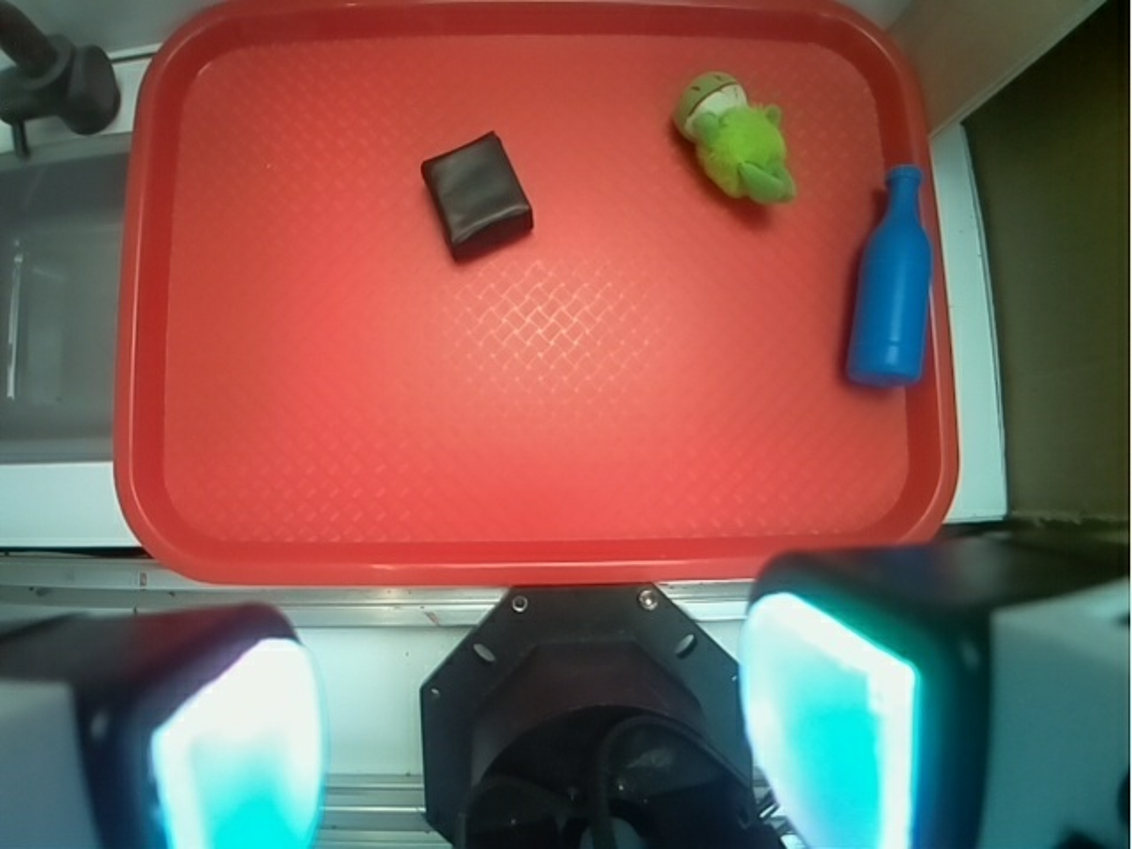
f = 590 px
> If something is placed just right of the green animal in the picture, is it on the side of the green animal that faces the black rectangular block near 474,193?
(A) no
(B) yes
A
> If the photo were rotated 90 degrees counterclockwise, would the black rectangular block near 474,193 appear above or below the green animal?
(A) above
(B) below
B
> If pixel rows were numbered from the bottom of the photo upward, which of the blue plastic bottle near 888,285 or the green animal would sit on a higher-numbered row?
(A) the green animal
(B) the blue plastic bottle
A
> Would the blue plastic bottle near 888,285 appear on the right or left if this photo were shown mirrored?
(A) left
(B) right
A
